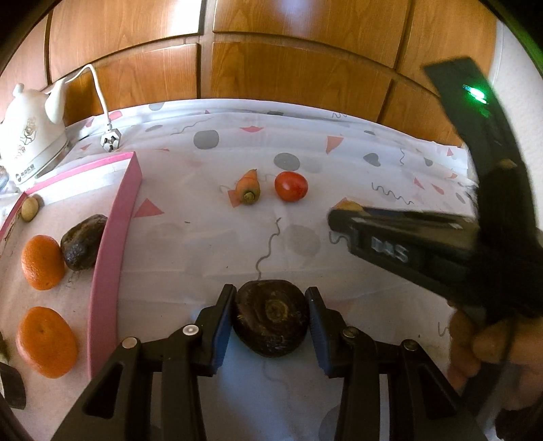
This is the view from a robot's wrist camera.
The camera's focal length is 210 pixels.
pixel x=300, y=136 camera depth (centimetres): 24.1
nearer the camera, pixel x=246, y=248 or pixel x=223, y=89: pixel x=246, y=248
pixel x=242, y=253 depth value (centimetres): 14.2
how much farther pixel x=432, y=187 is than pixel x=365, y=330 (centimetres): 15.5
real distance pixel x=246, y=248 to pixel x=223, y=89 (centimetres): 32.9
